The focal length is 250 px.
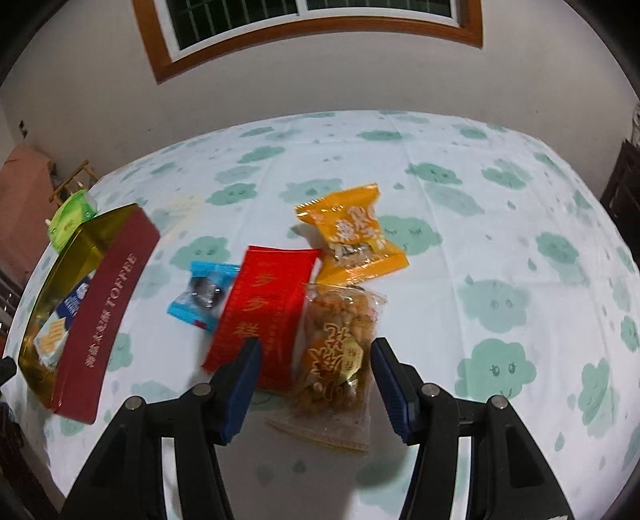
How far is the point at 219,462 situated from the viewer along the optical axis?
0.111 m

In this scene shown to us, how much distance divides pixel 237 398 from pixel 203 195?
0.279 m

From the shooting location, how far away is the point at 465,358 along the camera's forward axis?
12.9 centimetres

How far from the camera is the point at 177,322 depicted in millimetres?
175

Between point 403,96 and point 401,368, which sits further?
point 403,96

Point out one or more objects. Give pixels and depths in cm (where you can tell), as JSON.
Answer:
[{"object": "clear peanut packet", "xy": [340, 352]}, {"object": "wood-framed window", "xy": [312, 28]}, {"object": "red packet", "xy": [263, 312], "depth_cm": 15.4}, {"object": "cloud-print tablecloth", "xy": [459, 248], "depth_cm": 17.8}]

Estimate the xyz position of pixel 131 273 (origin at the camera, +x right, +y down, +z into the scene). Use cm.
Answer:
(-18.9, -0.4, 20.1)

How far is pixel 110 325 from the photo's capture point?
168mm

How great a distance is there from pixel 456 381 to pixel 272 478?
0.124 meters

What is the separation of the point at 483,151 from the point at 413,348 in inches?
13.23

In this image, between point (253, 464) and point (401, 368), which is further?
point (253, 464)

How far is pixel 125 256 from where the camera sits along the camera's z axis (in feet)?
0.631

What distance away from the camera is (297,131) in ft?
1.189

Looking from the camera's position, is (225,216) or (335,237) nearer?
(335,237)

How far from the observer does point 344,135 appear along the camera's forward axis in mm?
328

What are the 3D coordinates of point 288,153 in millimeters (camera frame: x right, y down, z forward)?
(-37, -172, 310)

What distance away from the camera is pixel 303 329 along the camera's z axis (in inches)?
6.09

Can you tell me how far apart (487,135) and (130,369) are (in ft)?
1.987
